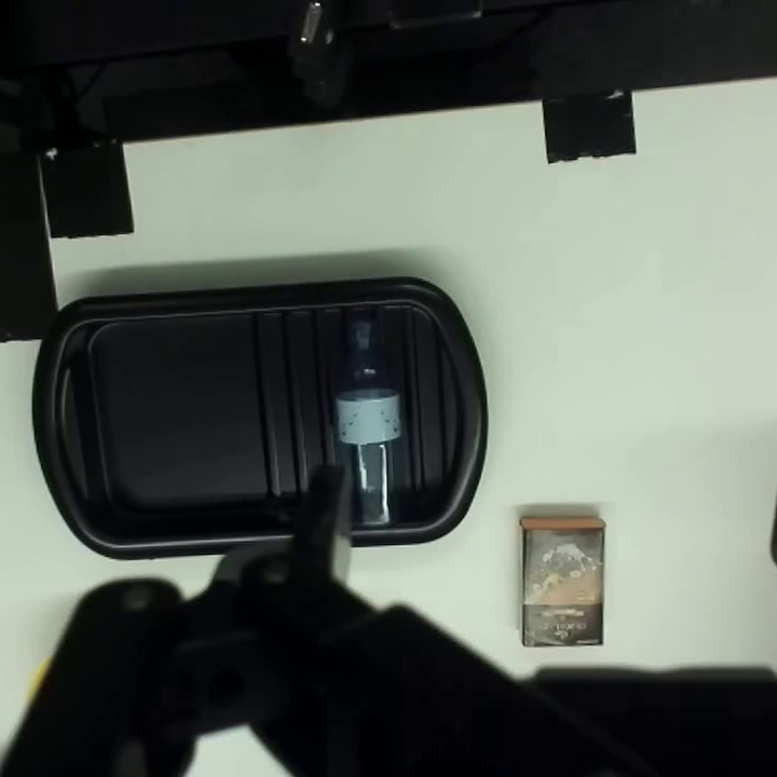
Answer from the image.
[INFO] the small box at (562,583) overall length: 8.1 centimeters
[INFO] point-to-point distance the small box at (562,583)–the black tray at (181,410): 25.1 centimeters
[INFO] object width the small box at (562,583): 4.9 centimeters
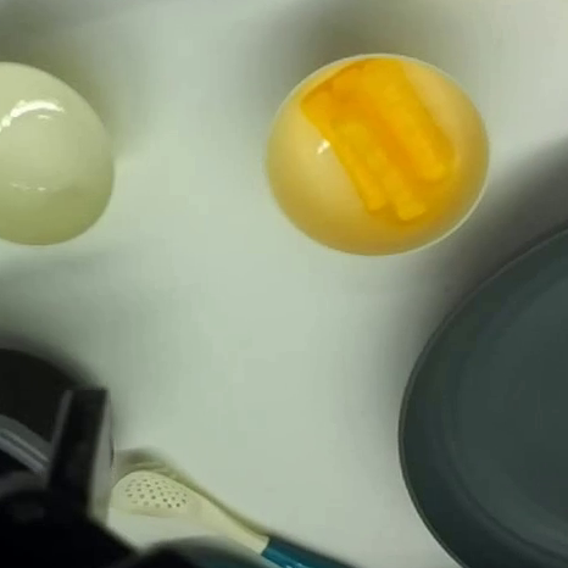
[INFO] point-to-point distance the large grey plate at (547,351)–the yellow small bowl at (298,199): 13.8 centimeters
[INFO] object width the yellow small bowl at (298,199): 8.1 centimeters
